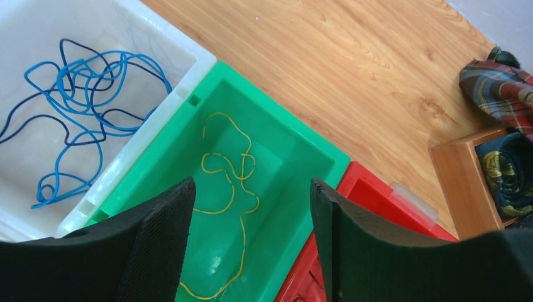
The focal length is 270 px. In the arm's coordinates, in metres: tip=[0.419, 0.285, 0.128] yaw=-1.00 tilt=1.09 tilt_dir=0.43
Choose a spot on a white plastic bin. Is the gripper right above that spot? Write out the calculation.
White plastic bin: pixel (110, 24)
Where the gripper would land: (229, 193)
Gap right in the picture ~ -0.104 m
Gap up in the picture ~ 0.129 m
Picture right, in the arm's axes = (cos(yaw), sin(yaw)) = (cos(-1.00), sin(-1.00)) = (0.540, -0.841)
Picture up, in the arm's axes = (-sin(yaw), cos(yaw)) = (0.841, 0.540)
Move = gap right * picture right + gap up * picture up = -0.104 * (0.540, -0.841) + 0.129 * (0.841, 0.540) = (0.052, 0.157) m
Goal = tip + move = (0.419, 0.285) + (0.052, 0.157) = (0.471, 0.442) m
Length of the move = sqrt(0.052**2 + 0.157**2) = 0.165 m
Lined up (within 0.02 m)? 0.165 >= 0.02, so no
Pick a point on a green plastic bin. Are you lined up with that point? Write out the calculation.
Green plastic bin: pixel (296, 156)
Where the gripper would land: (229, 193)
Gap right in the picture ~ 0.054 m
Gap up in the picture ~ 0.030 m
Picture right, in the arm's axes = (cos(yaw), sin(yaw)) = (cos(-1.00), sin(-1.00)) = (0.540, -0.841)
Picture up, in the arm's axes = (-sin(yaw), cos(yaw)) = (0.841, 0.540)
Move = gap right * picture right + gap up * picture up = 0.054 * (0.540, -0.841) + 0.030 * (0.841, 0.540) = (0.054, -0.029) m
Goal = tip + move = (0.419, 0.285) + (0.054, -0.029) = (0.473, 0.256) m
Length of the move = sqrt(0.054**2 + (-0.029)**2) = 0.061 m
Lined up (within 0.02 m)? 0.061 >= 0.02, so no
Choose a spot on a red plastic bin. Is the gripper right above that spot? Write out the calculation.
Red plastic bin: pixel (361, 187)
Where the gripper would land: (229, 193)
Gap right in the picture ~ 0.092 m
Gap up in the picture ~ 0.003 m
Picture right, in the arm's axes = (cos(yaw), sin(yaw)) = (cos(-1.00), sin(-1.00)) = (0.540, -0.841)
Picture up, in the arm's axes = (-sin(yaw), cos(yaw)) = (0.841, 0.540)
Move = gap right * picture right + gap up * picture up = 0.092 * (0.540, -0.841) + 0.003 * (0.841, 0.540) = (0.052, -0.076) m
Goal = tip + move = (0.419, 0.285) + (0.052, -0.076) = (0.471, 0.209) m
Length of the move = sqrt(0.052**2 + (-0.076)**2) = 0.092 m
Lined up (within 0.02 m)? 0.092 >= 0.02, so no
